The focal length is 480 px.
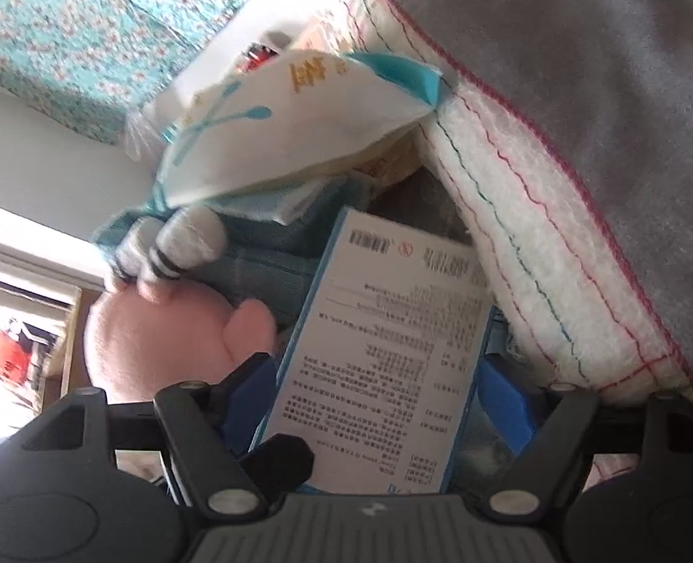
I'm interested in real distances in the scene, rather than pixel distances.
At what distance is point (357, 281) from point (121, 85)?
1798mm

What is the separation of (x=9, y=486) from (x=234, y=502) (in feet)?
0.12

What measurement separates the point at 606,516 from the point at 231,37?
1783 millimetres

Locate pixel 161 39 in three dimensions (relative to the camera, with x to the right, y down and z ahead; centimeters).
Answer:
(-68.0, -85.9, 146.5)

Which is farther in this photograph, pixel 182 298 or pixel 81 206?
pixel 81 206

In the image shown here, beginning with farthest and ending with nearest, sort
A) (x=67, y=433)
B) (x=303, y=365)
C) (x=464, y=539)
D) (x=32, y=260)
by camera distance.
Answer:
(x=32, y=260) → (x=303, y=365) → (x=67, y=433) → (x=464, y=539)

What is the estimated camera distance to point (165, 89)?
1605 mm

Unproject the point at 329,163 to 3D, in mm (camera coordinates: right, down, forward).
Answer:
(-7, -44, 173)

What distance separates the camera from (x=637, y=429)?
7.7 centimetres

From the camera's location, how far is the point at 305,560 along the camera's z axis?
4.9 cm

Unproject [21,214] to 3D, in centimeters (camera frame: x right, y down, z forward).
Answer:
(-128.4, -24.4, 154.1)

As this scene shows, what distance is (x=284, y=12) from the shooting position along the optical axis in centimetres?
148.6

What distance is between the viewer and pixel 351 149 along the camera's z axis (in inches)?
6.89

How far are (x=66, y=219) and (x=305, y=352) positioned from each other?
1.92 m

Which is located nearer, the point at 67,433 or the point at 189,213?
the point at 67,433

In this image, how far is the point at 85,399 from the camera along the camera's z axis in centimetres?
8.0

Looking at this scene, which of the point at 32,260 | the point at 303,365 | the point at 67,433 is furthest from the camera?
the point at 32,260

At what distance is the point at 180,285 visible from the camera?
0.587ft

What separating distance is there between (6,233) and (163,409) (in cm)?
204.5

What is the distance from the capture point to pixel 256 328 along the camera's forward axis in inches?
6.58

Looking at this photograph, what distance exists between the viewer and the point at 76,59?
1428 mm

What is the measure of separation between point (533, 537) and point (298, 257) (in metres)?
0.15

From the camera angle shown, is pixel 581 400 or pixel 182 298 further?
pixel 182 298
